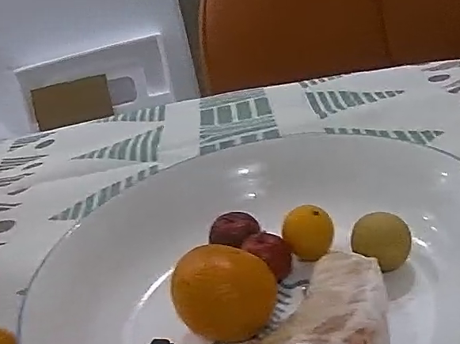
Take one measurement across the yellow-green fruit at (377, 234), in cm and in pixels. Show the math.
Actual span ≈ 2.8 cm
Endpoints: (357, 220), (408, 256)
Span in pixels = sqrt((408 - 357)^2 + (256 - 220)^2) = 62 px
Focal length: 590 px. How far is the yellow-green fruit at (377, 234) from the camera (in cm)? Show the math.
Distance from the camera = focal length * actual span / span in pixels = 590 * 2.8 / 62 = 26.6 cm
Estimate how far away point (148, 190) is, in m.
0.308
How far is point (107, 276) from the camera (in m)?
0.274
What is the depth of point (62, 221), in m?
0.370
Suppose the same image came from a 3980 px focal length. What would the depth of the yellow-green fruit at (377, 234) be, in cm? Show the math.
Distance from the camera = focal length * actual span / span in pixels = 3980 * 2.8 / 62 = 179.7 cm
